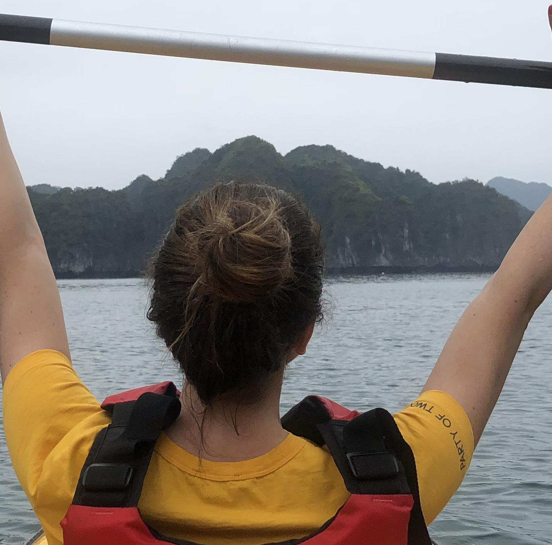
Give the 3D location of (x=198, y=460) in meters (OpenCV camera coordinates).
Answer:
(-0.13, 0.31, 1.47)

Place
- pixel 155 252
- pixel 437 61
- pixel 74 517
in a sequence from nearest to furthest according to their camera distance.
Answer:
pixel 74 517
pixel 155 252
pixel 437 61

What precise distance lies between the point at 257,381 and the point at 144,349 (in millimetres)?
19316

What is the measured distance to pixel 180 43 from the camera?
2162 mm

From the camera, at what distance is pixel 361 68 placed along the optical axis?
7.25 ft

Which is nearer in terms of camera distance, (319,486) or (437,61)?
(319,486)

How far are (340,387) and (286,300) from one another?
12.7m

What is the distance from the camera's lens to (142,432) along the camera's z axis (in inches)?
55.6

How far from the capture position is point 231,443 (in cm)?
150

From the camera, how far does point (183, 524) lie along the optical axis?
4.74 ft

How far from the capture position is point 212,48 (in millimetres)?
2170

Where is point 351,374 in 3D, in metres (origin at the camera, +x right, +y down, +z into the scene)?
(1.31, 1.79, 15.97)

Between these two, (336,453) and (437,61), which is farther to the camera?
(437,61)

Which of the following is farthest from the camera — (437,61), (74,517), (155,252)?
(437,61)

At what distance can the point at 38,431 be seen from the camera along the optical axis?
149cm

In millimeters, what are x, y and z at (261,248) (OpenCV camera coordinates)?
(-24, -36, 1426)

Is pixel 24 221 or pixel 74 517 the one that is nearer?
pixel 74 517

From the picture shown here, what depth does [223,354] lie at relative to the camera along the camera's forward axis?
148 centimetres

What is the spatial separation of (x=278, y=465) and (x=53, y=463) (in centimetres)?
37

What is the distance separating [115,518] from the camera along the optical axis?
1.35 m

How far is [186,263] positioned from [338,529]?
50cm

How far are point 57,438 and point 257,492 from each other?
1.15 feet

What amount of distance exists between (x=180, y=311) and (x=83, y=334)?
24.6 m
